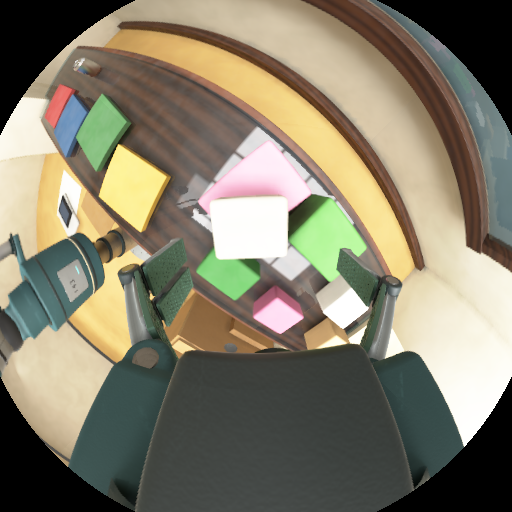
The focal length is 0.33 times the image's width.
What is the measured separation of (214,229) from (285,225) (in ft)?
0.361

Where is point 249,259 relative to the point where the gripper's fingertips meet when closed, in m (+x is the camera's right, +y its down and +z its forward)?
(-0.024, 0.003, 0.252)

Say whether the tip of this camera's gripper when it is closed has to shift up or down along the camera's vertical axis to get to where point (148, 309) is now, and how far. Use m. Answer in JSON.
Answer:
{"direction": "down", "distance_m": 0.019}

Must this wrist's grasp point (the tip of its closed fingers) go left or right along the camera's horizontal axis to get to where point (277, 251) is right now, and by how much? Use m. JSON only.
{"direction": "right", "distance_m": 0.027}

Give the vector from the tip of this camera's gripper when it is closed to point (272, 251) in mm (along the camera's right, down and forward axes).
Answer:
(19, -13, 96)

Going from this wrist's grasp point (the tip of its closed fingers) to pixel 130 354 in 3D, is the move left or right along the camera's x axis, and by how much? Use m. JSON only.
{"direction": "left", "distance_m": 0.051}

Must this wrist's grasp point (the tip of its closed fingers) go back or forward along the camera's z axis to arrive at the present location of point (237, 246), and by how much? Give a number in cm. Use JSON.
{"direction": "forward", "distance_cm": 9.3}

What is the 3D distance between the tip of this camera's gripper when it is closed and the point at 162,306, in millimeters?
106

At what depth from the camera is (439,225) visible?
24.26 inches

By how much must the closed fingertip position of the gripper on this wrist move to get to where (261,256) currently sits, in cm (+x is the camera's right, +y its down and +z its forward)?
(0.1, -0.5, 10.1)

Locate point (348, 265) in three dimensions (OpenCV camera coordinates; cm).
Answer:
(9.0, 0.9, 14.9)

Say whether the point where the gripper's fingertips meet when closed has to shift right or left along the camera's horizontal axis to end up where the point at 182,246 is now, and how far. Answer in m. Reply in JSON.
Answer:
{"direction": "left", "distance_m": 0.083}

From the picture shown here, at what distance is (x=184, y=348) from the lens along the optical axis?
0.814 metres

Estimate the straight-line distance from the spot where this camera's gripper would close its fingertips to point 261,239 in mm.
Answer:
94

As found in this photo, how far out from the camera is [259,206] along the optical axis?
243 millimetres

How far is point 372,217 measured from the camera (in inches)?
40.57

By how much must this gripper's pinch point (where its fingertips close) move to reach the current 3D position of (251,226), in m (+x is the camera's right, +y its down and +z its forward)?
(-0.014, -0.051, 0.080)

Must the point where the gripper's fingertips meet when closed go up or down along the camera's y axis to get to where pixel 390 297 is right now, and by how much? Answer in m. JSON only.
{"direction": "down", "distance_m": 0.024}

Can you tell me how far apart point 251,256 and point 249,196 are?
0.314 feet
